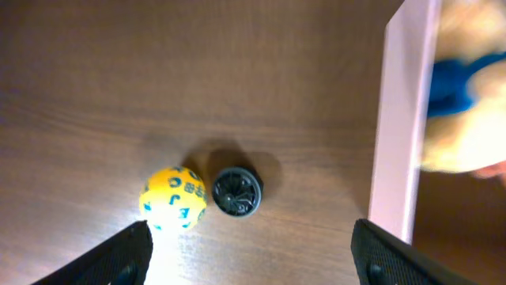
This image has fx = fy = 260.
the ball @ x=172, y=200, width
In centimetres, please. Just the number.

6.3

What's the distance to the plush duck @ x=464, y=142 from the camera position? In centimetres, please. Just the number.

16.1

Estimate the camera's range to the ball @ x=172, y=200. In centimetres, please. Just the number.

23.5

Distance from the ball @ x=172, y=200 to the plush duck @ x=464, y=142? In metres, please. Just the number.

0.227

